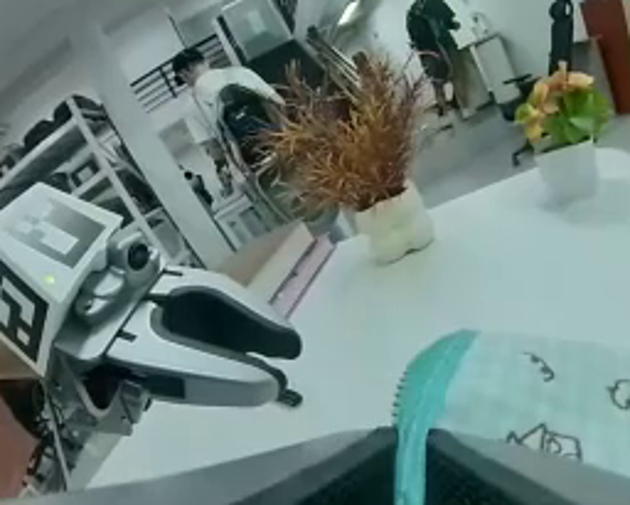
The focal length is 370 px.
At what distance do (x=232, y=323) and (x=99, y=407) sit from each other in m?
0.100

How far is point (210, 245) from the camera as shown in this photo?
3192 millimetres

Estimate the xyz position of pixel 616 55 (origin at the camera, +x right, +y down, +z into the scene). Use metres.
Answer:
(2.173, -1.531, 1.990)

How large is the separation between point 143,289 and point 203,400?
0.082 m

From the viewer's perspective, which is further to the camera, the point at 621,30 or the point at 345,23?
the point at 345,23

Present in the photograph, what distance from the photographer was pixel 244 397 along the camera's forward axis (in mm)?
217

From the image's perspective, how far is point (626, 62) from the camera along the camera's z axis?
6.379ft

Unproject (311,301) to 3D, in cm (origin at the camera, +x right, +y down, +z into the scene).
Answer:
(-0.6, 6.8, 51.7)

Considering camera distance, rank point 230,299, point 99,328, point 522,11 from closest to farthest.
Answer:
point 99,328 → point 230,299 → point 522,11

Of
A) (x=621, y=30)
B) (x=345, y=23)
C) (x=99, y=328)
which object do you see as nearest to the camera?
(x=99, y=328)

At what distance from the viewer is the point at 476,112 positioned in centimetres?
384.9

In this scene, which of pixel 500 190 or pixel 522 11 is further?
pixel 522 11

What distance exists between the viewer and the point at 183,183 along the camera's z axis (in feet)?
9.983

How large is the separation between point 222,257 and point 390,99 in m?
2.985

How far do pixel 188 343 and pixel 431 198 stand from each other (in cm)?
292.5

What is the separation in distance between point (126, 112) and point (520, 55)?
360.0 centimetres

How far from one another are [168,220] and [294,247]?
110.19 inches

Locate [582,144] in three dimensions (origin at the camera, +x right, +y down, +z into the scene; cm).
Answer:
(27.0, -11.6, 31.0)

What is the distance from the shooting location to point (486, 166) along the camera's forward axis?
112.24 inches

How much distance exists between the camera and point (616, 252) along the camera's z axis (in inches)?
9.82

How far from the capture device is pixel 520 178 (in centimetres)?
48.1

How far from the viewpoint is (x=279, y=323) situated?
0.808ft

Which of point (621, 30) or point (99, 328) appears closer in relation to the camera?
point (99, 328)
